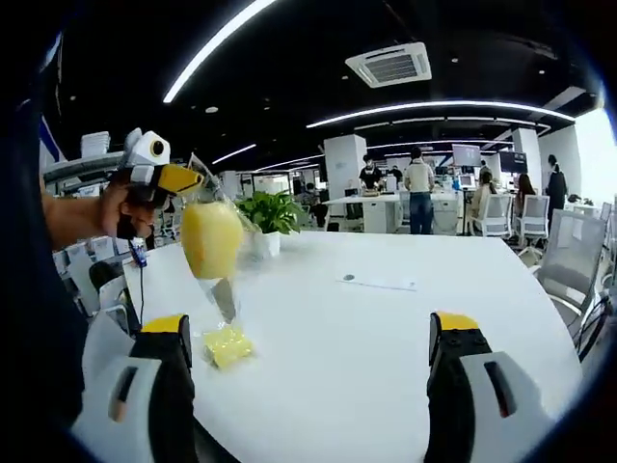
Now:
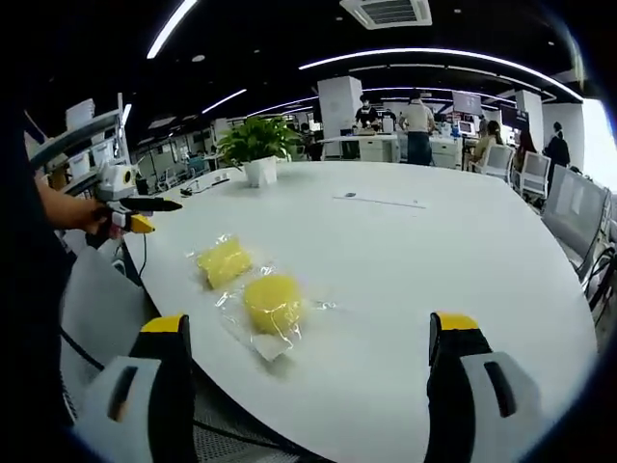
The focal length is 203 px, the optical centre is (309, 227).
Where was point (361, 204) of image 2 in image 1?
[358, 289]
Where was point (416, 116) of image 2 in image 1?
[418, 175]
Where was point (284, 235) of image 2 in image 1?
[285, 321]
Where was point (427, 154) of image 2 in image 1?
[429, 214]
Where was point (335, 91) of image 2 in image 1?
[340, 149]
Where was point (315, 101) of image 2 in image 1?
[321, 159]
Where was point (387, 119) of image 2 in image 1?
[390, 177]
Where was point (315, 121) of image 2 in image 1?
[321, 179]
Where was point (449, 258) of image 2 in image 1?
hidden
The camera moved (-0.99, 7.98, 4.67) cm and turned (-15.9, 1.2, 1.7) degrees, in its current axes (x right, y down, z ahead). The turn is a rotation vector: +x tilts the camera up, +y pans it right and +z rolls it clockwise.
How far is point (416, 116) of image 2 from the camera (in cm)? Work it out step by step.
Match in image 1: (418, 175)
Lens distortion: too large to triangulate
Depth: about 205.2 cm
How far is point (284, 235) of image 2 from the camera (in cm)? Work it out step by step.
Match in image 1: (285, 321)
Lens distortion: too large to triangulate
Depth: about 46.3 cm
